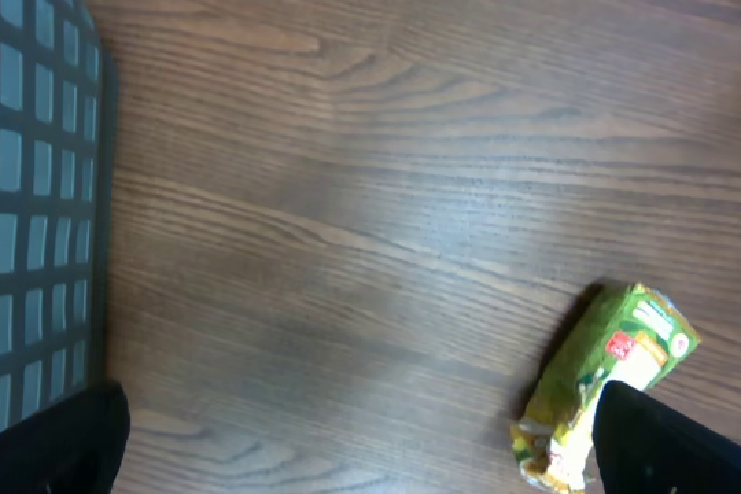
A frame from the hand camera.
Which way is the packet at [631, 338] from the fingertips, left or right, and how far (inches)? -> right: 6.5
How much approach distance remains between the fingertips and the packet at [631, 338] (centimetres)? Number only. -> 14.4
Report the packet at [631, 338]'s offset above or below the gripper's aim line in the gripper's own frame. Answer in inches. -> down: 3.6
